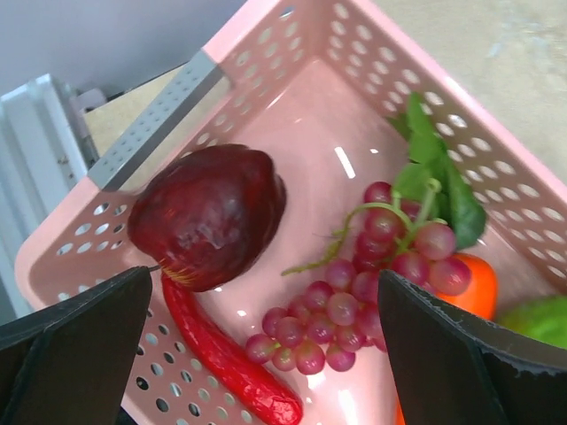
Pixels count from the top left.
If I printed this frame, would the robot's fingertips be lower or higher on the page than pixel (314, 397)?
Higher
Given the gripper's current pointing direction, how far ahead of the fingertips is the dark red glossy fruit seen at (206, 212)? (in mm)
~44 mm
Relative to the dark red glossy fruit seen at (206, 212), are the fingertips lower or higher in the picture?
Lower
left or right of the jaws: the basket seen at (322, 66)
Right
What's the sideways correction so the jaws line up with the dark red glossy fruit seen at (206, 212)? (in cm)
2.9 cm to the left
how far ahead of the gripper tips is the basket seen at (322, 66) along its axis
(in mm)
~156 mm
